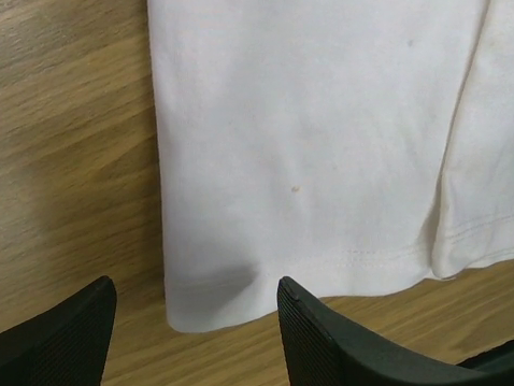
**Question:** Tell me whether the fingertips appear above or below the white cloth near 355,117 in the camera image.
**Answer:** The fingertips appear below the white cloth near 355,117 in the camera image.

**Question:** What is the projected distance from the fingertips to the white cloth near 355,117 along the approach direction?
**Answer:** Around 5.1 cm to go.

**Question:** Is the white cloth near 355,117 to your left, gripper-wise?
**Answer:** No

